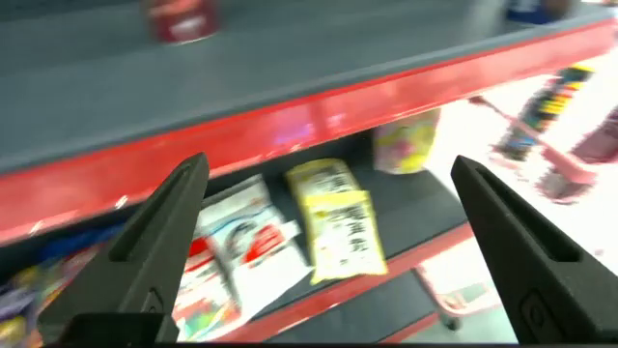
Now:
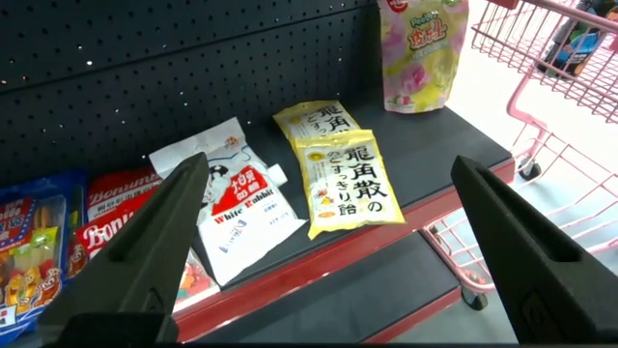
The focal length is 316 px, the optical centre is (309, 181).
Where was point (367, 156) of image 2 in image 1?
[361, 215]
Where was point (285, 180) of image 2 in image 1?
[299, 232]
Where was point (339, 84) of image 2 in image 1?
[342, 146]
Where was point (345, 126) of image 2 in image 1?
[345, 186]
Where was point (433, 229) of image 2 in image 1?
hidden
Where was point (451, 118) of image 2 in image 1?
[430, 179]
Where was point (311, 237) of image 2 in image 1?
[315, 283]
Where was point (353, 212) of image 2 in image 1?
[347, 264]
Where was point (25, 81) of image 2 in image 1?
hidden
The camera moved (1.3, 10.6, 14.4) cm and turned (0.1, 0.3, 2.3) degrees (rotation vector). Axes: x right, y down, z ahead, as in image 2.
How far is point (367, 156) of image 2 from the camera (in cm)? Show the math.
Match in image 1: (361, 215)
Lens distortion: small
With the camera's turn undone = (361, 215) rotated by (-0.1, -0.3, -2.3) degrees = (361, 213)
Disparity in y = 213 - 156 = 57 px
Pixels from centre = 213 - 181 = 32 px
Depth = (focal length * move down - pixels from centre * move ahead) / disparity = (316 * 10.6 - 32 * 14.4) / 57 = (3349.6 - 460.8) / 57 = 2888.8 / 57 = 50.7 cm
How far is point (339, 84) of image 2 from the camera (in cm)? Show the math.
Match in image 1: (342, 146)
Lens distortion: small
With the camera's turn undone = (342, 146) rotated by (-0.1, -0.3, -2.3) degrees = (339, 145)
Disparity in y = 145 - 84 = 61 px
Pixels from centre = 145 - 181 = -36 px
Depth = (focal length * move down - pixels from centre * move ahead) / disparity = (316 * 10.6 - (-36) * 14.4) / 61 = (3349.6 - (-518.4)) / 61 = 3868 / 61 = 63.4 cm
